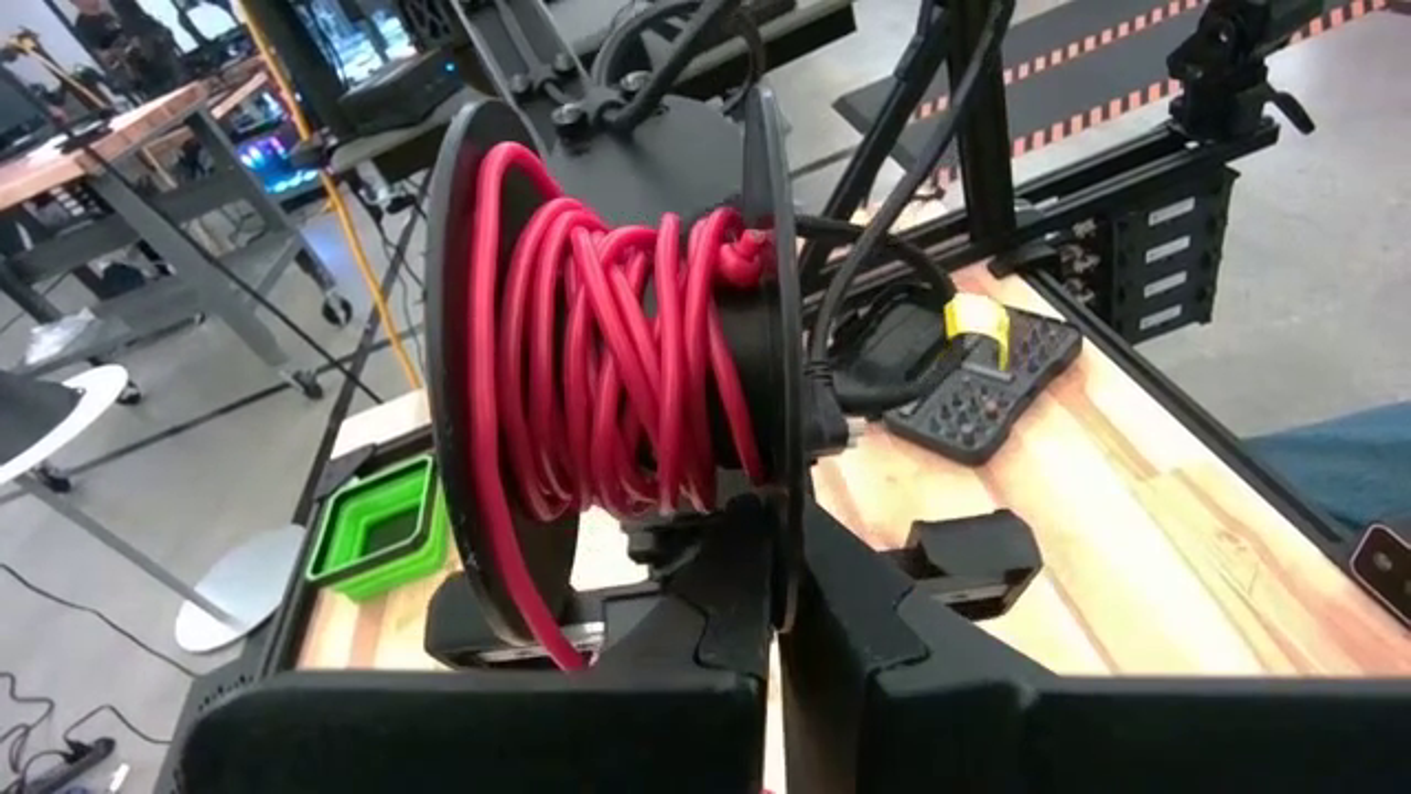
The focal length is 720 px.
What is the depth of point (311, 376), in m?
2.800
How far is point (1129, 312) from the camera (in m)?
0.761
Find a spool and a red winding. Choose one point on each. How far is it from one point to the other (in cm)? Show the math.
Spool: pixel (746, 312), depth ~ 10.1 cm
Red winding: pixel (589, 382), depth ~ 10.0 cm
Difference across the image ~ 2.4 cm
Depth difference = 10.1 - 10.0 = 0.1 cm
Distance = sqrt(difference across the image**2 + depth difference**2) = sqrt(2.4**2 + 0.1**2) = 2.4 cm
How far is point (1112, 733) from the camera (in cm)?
3.5
